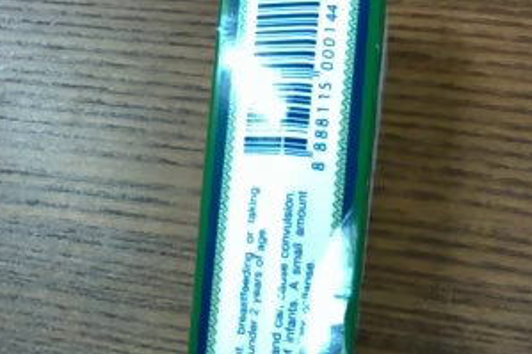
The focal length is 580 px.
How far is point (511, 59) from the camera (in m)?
0.11
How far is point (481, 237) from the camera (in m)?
0.11
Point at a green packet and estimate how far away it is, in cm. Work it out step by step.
Pixel: (299, 54)
Opposite edges: (202, 209), (365, 225)
Apparent size = sqrt((365 - 202)**2 + (225 - 209)**2) = 164 px
Physical size ~ 2.3 cm
Distance = focal length * physical size / apparent size = 580 * 2.3 / 164 = 8.1 cm
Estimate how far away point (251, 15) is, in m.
0.08
